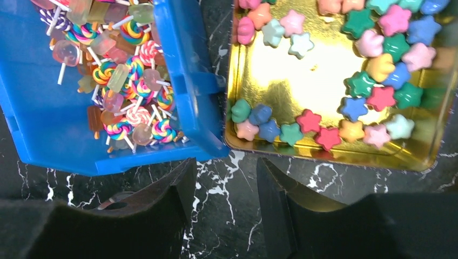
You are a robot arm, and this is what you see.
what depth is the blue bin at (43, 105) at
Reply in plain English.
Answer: The picture puts the blue bin at (43, 105) at a depth of 0.196 meters.
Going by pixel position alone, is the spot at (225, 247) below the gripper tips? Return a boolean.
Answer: True.
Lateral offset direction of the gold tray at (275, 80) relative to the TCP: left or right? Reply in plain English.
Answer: In this image, the gold tray at (275, 80) sits on the gripper's right.
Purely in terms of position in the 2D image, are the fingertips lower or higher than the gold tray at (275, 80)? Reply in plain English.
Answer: The fingertips are lower in the 2D image.
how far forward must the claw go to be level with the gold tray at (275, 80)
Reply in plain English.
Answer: In the pointing direction, the distance still to close between the jaws and the gold tray at (275, 80) is 0.109 meters.
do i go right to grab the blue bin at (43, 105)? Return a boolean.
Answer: false
